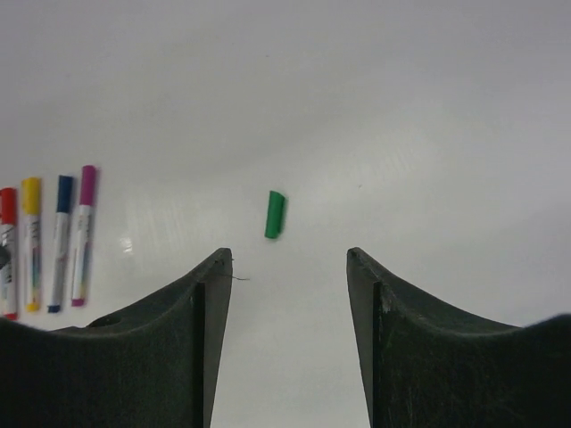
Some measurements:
fingertips to the pen seen at column 64, row 182 along approach axis (centimetres): 17
the magenta cap seen at column 87, row 171 left/right from fingers (centimetres): 21 to the left
the pen seen at column 64, row 182 horizontal side vs hand: left
